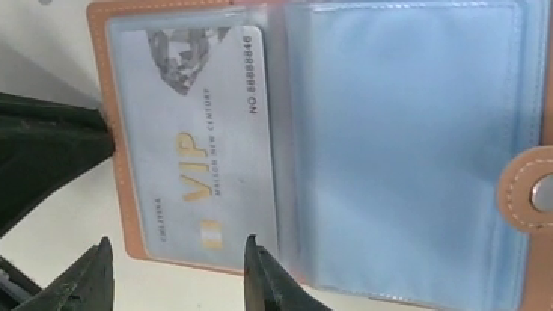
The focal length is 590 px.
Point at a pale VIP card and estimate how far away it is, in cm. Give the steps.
Position in the image: (192, 91)
Edges: (186, 28), (204, 264)
Size in the image = √((204 − 186)² + (264 − 28)²) = 237 px
True size ≈ 8.7 cm
Distance from the camera = focal length × true size ÷ size in the image = 590 × 8.7 ÷ 237 = 21.7 cm
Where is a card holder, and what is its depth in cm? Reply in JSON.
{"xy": [430, 174], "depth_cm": 17.2}
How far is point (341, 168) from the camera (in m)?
0.18
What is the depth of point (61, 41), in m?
0.23
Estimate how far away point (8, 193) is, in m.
0.22
